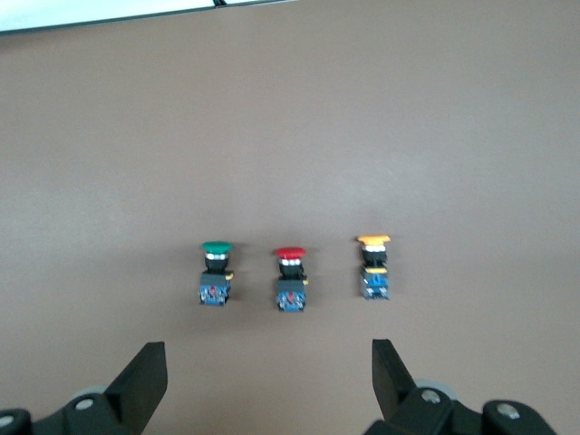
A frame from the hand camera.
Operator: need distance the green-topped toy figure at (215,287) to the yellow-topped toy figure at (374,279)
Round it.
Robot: Around 0.20 m.
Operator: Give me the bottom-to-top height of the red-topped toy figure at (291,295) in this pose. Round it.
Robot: Around 0.03 m.
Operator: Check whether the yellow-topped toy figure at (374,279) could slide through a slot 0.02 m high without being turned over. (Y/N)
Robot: N.
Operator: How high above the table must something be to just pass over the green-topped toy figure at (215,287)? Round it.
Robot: Around 0.03 m.
